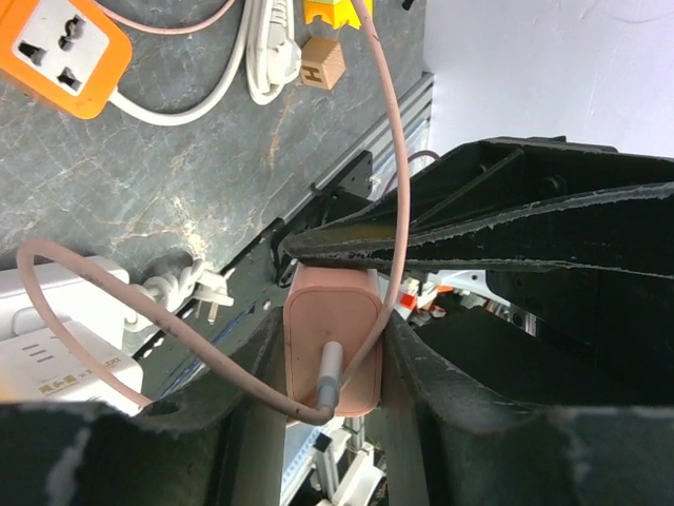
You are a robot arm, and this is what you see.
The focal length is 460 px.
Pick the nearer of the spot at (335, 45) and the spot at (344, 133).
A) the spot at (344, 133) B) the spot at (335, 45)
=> B)
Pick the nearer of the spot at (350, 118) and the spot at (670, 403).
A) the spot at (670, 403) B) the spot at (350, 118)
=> A)
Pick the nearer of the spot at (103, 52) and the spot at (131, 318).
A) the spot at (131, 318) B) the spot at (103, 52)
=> B)
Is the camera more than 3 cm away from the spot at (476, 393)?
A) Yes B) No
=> A)
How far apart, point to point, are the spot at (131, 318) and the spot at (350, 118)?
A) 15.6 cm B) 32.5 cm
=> B)
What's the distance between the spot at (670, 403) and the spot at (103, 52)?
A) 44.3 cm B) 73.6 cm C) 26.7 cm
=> C)
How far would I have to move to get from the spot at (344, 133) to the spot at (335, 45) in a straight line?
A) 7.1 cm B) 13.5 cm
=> B)
